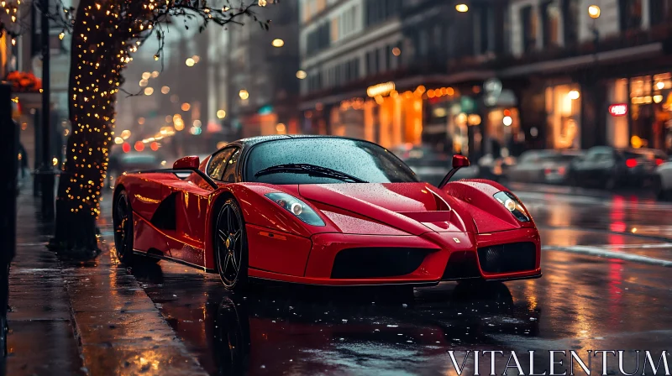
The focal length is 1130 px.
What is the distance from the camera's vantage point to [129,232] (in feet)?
35.0

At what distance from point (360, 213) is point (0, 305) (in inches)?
109

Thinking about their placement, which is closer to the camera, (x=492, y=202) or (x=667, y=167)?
(x=492, y=202)

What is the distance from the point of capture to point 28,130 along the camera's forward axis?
52.1 meters

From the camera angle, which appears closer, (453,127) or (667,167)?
(667,167)

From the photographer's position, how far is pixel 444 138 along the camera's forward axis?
61656 millimetres

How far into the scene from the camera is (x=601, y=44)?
42.6 meters

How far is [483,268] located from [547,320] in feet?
2.38

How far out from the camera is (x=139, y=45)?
42.7 ft

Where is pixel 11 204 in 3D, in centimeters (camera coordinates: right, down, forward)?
(-167, 8, 583)

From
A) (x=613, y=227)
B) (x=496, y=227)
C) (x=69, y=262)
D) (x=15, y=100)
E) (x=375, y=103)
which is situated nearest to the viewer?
(x=496, y=227)

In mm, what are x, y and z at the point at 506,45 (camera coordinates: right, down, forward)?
(8216, -6877, 54719)

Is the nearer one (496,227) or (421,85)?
(496,227)

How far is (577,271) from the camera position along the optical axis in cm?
1035

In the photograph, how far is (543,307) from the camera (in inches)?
312

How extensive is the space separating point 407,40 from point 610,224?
51.1 meters

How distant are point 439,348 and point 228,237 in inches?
106

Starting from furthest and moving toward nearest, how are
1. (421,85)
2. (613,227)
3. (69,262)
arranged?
(421,85) → (613,227) → (69,262)

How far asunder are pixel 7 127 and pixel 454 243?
325 centimetres

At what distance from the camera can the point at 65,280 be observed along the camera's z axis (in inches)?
365

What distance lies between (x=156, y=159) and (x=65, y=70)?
6827mm

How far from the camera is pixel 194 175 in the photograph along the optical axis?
9.90 metres

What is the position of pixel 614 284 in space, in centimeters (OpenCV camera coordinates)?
(228, 79, 926)
